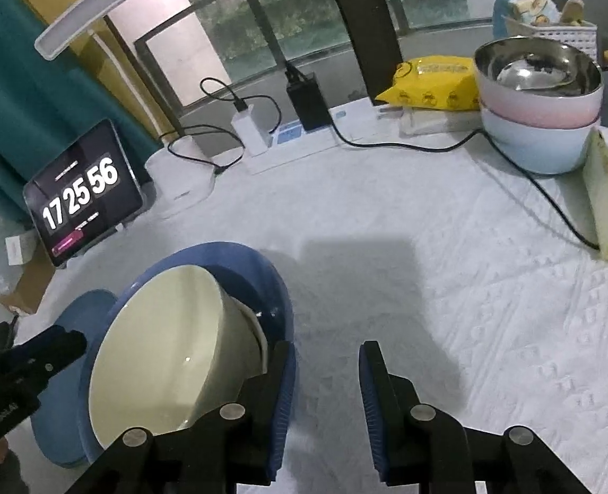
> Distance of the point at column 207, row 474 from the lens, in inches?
I'd say 2.1 inches.
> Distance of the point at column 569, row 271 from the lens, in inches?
I'd say 6.8 inches.
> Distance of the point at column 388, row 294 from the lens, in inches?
I'd say 9.1 inches.
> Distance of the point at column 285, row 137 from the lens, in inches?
I'd say 16.5 inches.
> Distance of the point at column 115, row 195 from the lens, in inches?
I'd say 18.7 inches.
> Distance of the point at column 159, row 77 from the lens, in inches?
I'd say 70.1 inches.
